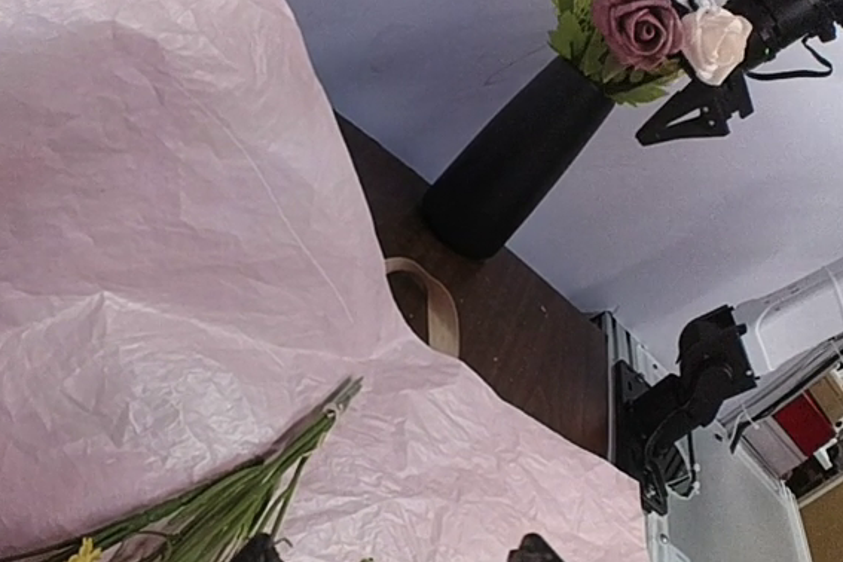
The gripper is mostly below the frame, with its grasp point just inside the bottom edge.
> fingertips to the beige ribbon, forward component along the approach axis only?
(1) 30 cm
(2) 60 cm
1
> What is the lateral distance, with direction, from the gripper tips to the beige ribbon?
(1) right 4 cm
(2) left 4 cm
1
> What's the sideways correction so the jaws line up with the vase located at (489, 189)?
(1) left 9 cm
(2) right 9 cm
2
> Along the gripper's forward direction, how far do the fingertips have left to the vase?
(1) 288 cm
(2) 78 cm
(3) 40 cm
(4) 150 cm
3
